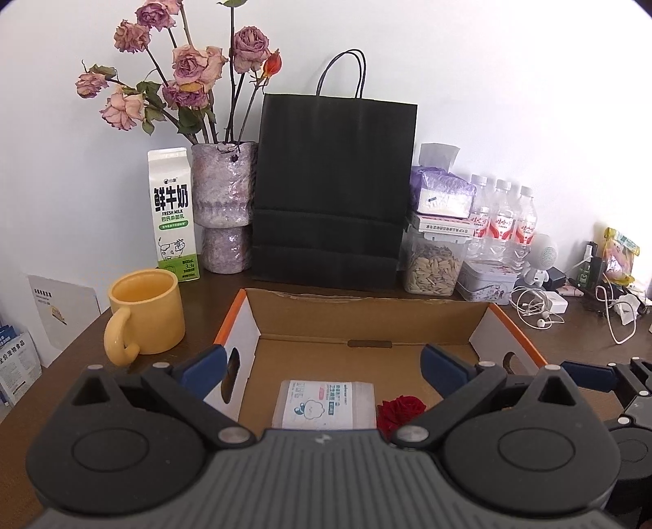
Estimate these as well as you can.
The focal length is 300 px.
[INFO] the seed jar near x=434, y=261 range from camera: 508 millimetres.
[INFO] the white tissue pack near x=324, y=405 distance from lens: 235 millimetres.
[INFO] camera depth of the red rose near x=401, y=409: 248 millimetres.
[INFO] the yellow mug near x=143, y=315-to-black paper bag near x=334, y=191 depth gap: 183 millimetres.
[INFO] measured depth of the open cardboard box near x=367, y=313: 372 millimetres.
